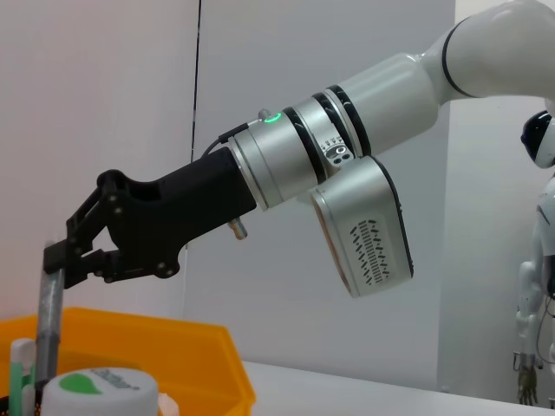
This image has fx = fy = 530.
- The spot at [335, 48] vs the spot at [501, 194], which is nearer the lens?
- the spot at [335, 48]
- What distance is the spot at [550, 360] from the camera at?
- around 1.68 metres
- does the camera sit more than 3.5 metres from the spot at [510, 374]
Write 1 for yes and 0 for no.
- 0
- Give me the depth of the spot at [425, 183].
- around 0.76 metres
